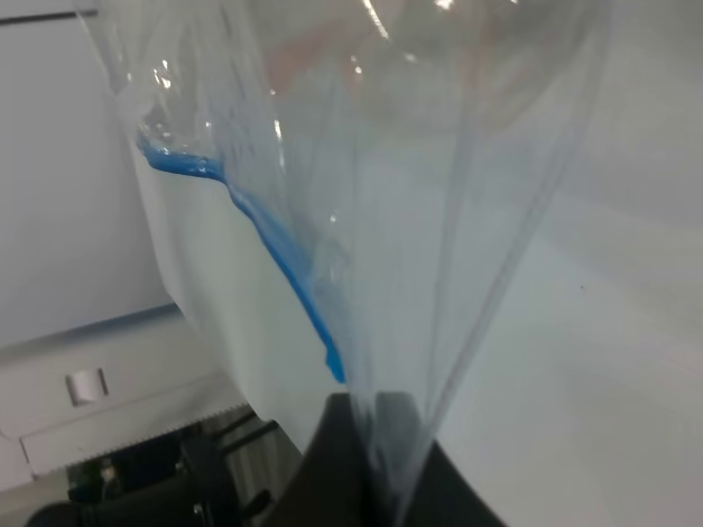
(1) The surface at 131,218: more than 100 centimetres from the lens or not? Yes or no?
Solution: no
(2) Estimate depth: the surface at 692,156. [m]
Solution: 0.152
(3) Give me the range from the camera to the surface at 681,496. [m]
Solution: 0.178
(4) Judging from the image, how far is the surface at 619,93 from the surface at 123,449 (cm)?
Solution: 154.2
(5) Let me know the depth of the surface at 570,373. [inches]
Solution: 8.1
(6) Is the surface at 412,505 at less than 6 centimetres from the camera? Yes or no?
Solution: no
